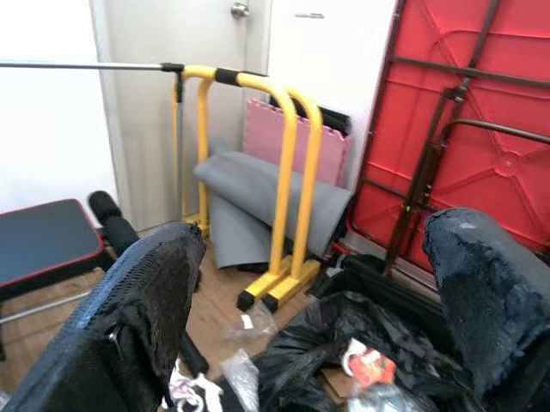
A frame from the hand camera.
<question>need distance the point at (x=479, y=96) to the point at (x=356, y=161)
Answer in metres. Number only.</question>
<answer>0.495</answer>
<question>What's the depth to the point at (x=302, y=393)? Answer in metres. Number only.</question>
<answer>0.816</answer>
<question>How far off is the point at (x=184, y=373) from whoever took this picture? Answer in metres. Number only.</question>
<answer>1.004</answer>
<question>Please tell me the depth of the point at (x=356, y=161) as seen from the camera. Answer in metres. Number only.</question>
<answer>1.371</answer>
<question>What's the camera's distance to the point at (x=436, y=384)? Answer in metres. Number only.</question>
<answer>0.822</answer>
<question>At what distance from the camera does the point at (x=479, y=96) appear? Answer in metres. Number only.</question>
<answer>0.962</answer>
